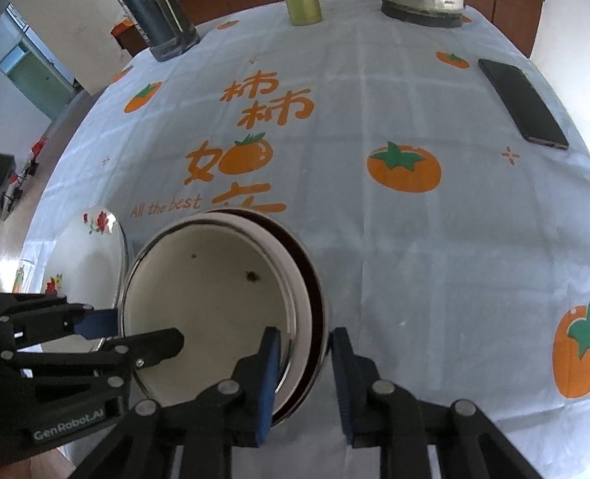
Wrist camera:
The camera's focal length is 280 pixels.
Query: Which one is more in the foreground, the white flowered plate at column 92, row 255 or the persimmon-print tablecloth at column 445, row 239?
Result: The persimmon-print tablecloth
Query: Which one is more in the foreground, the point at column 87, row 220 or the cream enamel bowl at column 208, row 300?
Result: The cream enamel bowl at column 208, row 300
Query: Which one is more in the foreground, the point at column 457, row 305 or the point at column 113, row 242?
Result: The point at column 457, row 305
